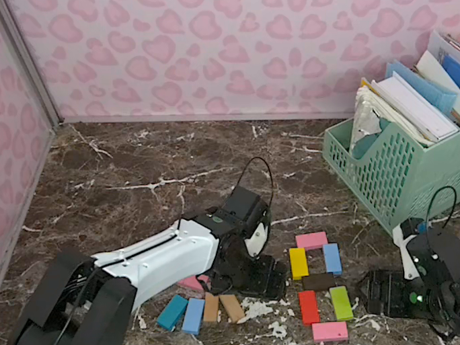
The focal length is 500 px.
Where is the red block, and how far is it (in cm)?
(309, 300), 92.7 cm
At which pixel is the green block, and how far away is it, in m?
(343, 310), 0.908 m
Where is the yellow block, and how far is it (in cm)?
(300, 264), 97.3 cm
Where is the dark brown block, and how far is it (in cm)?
(313, 281), 95.9 cm
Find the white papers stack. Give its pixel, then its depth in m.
(380, 99), 0.898 m
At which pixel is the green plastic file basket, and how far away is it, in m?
(406, 184), 0.896 m
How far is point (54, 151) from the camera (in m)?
1.181
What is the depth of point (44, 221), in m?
1.056
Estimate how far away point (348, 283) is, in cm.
95.8
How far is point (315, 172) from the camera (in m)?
1.136
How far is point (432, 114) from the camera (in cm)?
86.7
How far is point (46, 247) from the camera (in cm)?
101.8
